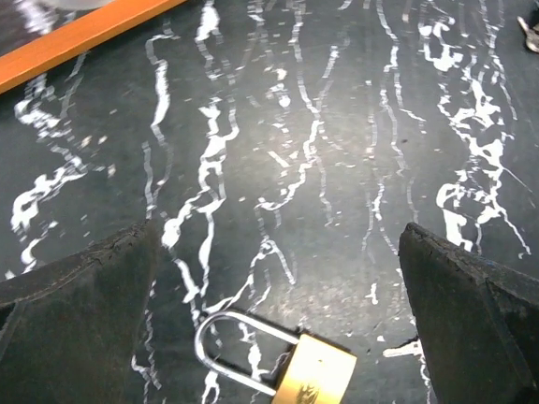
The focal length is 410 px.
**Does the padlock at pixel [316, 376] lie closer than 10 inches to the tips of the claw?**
Yes.

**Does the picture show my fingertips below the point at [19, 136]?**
Yes.

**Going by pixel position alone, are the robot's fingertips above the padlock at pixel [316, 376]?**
Yes.

